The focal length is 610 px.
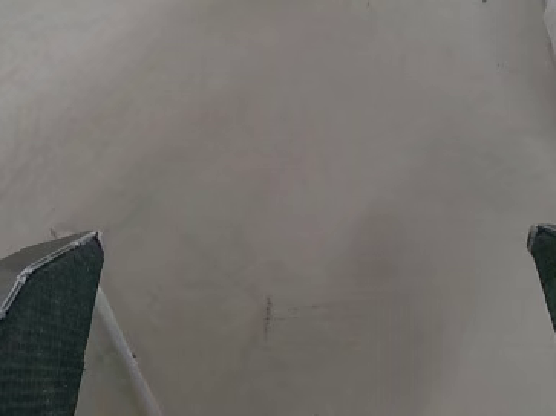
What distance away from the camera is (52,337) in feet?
0.258

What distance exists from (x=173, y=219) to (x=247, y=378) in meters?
0.050

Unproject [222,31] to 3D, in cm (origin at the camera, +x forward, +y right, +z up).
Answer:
(21.2, -2.0, 6.3)

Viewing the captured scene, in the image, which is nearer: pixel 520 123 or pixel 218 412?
pixel 218 412

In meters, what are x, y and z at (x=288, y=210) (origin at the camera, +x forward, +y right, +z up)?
(0.170, 0.003, -0.001)

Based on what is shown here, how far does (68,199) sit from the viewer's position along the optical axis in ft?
0.568

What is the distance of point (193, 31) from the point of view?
21.2 centimetres

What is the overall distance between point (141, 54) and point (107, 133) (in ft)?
0.120

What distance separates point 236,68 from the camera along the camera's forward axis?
0.202m

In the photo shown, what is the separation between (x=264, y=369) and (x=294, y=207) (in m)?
0.047

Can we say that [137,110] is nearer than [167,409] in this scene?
No

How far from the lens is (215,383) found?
14.3 cm

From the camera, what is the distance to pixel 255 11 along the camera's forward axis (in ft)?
0.713

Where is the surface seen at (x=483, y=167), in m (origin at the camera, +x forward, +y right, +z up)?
(0.176, 0.059, 0.012)

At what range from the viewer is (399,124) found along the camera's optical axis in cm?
18.6

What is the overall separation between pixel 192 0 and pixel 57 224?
10.3cm

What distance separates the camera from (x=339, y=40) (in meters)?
0.208

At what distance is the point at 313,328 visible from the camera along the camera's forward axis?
0.150 metres

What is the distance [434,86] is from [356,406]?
107 mm

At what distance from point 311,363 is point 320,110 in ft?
0.268

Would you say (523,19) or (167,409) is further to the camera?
(523,19)
